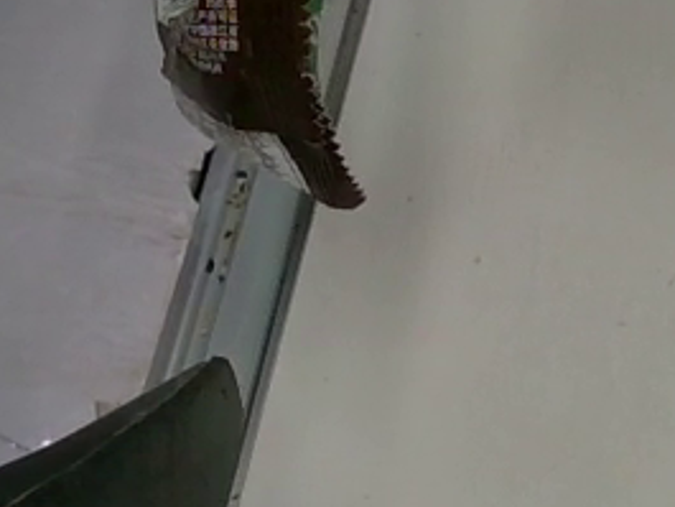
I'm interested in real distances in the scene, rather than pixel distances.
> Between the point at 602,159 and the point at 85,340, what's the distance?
about 22.5 centimetres
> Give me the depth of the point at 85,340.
about 37.8 centimetres
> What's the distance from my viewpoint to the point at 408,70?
about 43.9 centimetres
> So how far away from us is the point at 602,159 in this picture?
about 43.2 centimetres
